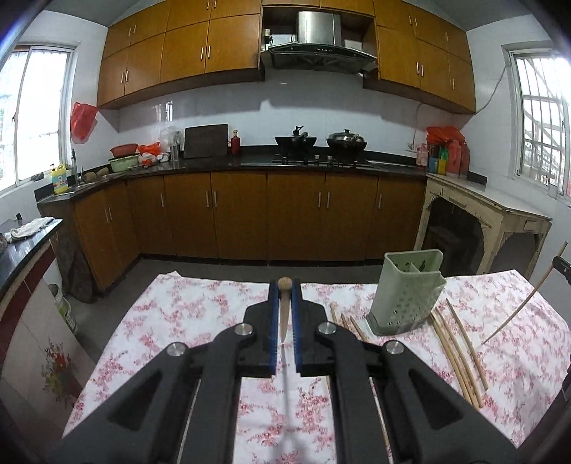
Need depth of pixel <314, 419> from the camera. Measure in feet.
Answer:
0.7 ft
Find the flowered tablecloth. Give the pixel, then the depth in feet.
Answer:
<186, 321>, 1.2 ft
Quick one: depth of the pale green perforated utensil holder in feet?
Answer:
1.0 ft
